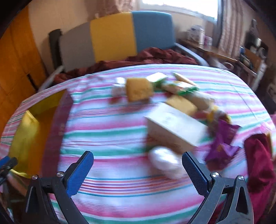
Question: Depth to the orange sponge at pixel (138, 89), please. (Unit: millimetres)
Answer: The orange sponge at pixel (138, 89) sits about 261 millimeters away.

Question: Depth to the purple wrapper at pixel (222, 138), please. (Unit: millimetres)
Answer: The purple wrapper at pixel (222, 138) sits about 151 millimeters away.

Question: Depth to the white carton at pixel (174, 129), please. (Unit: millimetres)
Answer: The white carton at pixel (174, 129) sits about 165 millimeters away.

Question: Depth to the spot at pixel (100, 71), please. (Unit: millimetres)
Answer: The spot at pixel (100, 71) sits about 436 millimeters away.

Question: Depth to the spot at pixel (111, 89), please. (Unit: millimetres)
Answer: The spot at pixel (111, 89) sits about 327 millimeters away.

